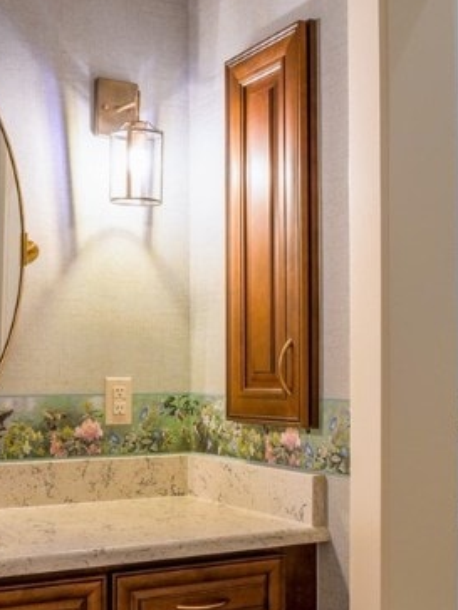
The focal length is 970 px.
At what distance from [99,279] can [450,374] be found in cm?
95

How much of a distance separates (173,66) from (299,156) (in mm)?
652

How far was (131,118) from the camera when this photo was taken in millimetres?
2506

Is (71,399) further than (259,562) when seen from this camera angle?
Yes

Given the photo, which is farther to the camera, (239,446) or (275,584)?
(239,446)

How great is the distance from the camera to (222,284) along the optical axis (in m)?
2.45

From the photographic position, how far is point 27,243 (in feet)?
7.74

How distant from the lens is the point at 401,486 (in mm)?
1891

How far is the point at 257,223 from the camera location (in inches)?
89.6

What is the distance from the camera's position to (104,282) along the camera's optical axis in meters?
2.48

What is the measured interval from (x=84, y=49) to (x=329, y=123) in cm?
75

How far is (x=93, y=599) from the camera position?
180 cm

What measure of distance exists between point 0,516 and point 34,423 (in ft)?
0.84

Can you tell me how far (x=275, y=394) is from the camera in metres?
2.18

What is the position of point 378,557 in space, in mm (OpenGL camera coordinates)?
(292, -494, -1877)

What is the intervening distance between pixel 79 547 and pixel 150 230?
3.25 ft

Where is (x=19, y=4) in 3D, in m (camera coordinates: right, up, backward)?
(-0.51, 0.73, -2.41)

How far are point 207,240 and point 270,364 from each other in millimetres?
469

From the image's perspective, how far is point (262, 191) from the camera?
7.42ft

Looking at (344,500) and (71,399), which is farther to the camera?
(71,399)

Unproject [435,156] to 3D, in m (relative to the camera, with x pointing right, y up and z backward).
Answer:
(0.41, 0.29, -1.97)
